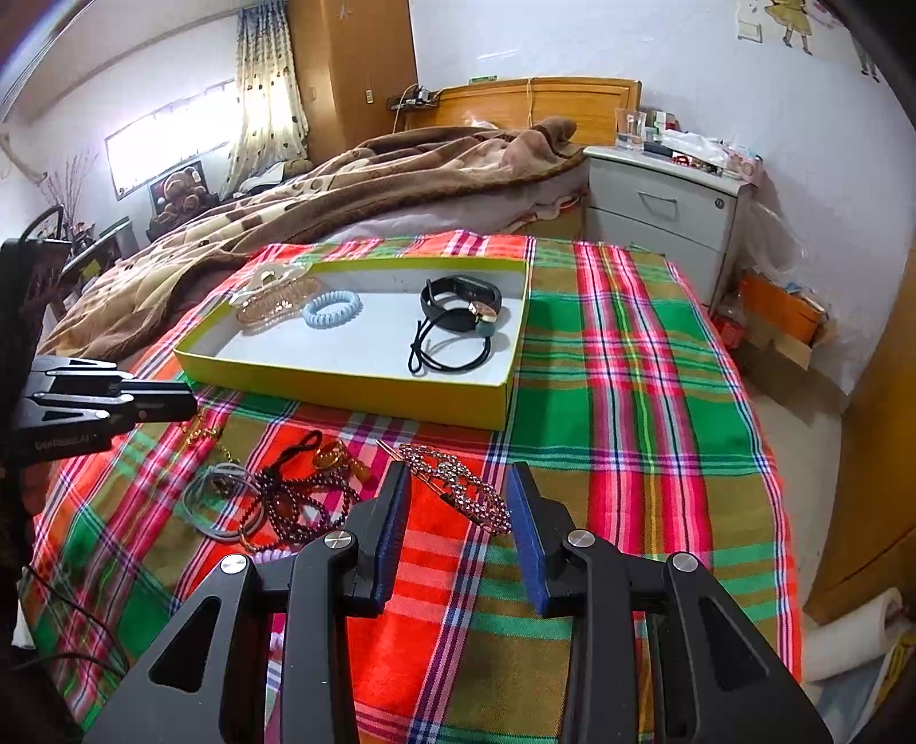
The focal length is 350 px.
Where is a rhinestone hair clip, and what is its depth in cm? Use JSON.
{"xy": [458, 487], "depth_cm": 12.4}
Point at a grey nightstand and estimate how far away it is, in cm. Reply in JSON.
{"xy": [659, 201], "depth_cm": 63.6}
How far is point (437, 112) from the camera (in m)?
1.497
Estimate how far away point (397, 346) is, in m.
0.249
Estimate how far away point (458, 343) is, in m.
0.245
